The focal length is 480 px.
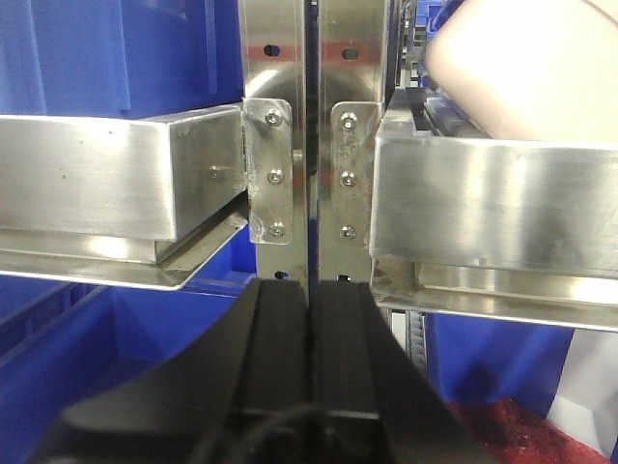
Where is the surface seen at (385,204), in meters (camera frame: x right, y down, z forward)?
(0.044, -0.003, 0.239)

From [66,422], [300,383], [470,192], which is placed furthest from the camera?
[470,192]

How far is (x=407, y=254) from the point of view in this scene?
0.246m

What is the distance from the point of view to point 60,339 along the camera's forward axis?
2.546 ft

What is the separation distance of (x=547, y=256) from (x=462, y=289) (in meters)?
0.067

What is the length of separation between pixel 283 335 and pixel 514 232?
18.2cm

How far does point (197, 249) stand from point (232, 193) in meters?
0.066

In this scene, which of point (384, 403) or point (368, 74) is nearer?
point (384, 403)

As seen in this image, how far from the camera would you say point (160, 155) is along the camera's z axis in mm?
254

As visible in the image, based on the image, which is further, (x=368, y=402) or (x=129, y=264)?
(x=129, y=264)

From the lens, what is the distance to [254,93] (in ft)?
1.194

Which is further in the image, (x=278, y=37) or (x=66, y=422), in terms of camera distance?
(x=278, y=37)

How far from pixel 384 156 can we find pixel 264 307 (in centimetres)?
14.9

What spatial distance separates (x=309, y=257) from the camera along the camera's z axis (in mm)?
432

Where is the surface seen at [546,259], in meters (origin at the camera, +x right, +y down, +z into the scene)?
(0.121, 0.024, 0.235)

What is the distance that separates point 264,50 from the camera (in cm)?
35.3

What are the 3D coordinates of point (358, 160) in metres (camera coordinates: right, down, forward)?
(0.049, -0.039, 0.381)

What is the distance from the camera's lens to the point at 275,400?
0.236 feet

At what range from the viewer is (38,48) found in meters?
0.320

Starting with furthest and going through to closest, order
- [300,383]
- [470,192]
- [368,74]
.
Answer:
[368,74], [470,192], [300,383]

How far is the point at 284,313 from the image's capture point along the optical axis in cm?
9.7

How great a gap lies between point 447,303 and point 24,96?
1.005 feet

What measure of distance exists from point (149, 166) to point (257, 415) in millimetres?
210
